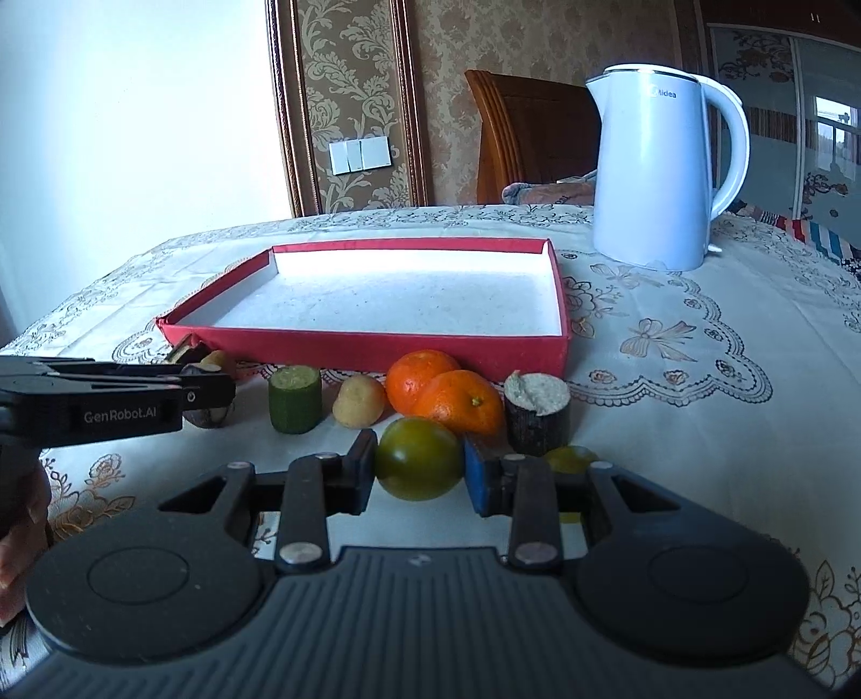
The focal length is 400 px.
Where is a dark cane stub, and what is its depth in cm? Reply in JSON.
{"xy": [538, 412], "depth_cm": 17.7}
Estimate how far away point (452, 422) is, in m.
0.170
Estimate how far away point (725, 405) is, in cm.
19.2
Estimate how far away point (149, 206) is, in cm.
87.1
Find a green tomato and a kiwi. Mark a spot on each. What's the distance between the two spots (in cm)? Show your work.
Green tomato: pixel (418, 457), depth: about 12.3 cm
Kiwi: pixel (358, 401), depth: about 21.2 cm
Offset across the image: about 3.2 cm
Depth offset = 21.2 - 12.3 = 8.9 cm
Distance = sqrt(offset across the image^2 + depth offset^2) = sqrt(3.2^2 + 8.9^2) = 9.5 cm
